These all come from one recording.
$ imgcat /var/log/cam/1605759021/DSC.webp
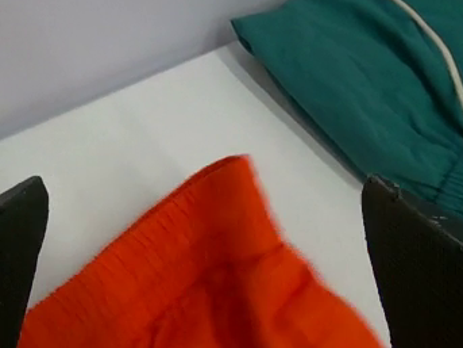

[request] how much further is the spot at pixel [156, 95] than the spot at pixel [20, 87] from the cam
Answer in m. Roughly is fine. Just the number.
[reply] 0.07
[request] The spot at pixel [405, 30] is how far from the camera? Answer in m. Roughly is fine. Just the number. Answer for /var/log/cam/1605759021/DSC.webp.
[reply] 0.43
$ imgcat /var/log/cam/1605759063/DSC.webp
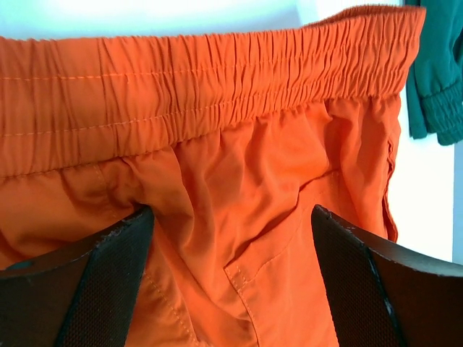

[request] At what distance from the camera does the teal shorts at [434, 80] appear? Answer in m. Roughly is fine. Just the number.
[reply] 0.34
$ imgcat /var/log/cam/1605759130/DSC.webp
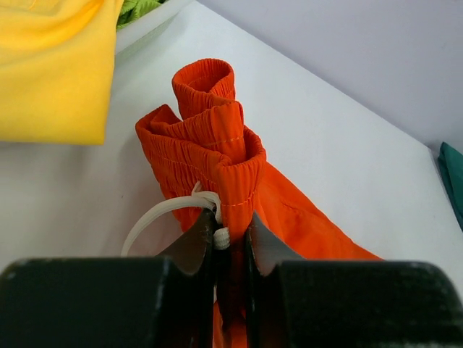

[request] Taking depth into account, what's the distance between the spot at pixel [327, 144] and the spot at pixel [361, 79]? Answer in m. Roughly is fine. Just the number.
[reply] 0.22
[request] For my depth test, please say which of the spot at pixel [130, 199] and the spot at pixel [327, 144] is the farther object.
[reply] spot at pixel [327, 144]
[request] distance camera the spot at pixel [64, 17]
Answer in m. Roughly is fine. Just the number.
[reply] 0.16
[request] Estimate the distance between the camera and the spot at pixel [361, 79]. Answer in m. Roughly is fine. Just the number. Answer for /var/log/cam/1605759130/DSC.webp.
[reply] 0.59
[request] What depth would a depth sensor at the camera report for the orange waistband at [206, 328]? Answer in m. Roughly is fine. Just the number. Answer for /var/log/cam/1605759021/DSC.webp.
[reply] 0.28
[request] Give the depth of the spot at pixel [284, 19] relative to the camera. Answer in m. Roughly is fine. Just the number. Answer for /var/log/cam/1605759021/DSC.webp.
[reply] 0.42
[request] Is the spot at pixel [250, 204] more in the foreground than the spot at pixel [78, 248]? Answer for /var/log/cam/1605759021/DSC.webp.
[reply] Yes.
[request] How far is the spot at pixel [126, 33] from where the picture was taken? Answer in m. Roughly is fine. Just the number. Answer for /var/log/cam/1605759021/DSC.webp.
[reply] 0.36
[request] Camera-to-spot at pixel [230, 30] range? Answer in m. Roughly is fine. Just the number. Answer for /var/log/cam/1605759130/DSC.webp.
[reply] 0.50
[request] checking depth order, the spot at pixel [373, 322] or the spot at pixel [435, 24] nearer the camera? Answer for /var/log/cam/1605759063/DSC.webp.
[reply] spot at pixel [373, 322]
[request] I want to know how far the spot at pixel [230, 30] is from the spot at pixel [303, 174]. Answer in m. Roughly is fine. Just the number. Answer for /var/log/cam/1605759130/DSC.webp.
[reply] 0.29
